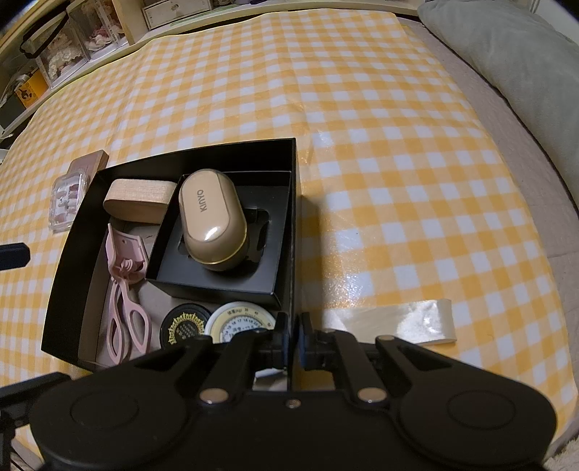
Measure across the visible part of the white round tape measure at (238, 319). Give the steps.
Real span: about 4.3 cm
Endpoints: (204, 329), (267, 311)
Span in pixels = sqrt((267 - 204)^2 + (329 - 311)^2) = 66 px
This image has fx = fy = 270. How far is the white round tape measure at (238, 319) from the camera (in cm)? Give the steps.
Depth = focal length * real span / span in pixels = 270 * 4.3 / 66 = 17.6 cm
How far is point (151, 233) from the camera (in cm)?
23.6
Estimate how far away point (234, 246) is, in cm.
15.9
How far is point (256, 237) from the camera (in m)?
0.189
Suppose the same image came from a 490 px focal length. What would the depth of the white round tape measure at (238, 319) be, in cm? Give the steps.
Depth = focal length * real span / span in pixels = 490 * 4.3 / 66 = 31.9 cm
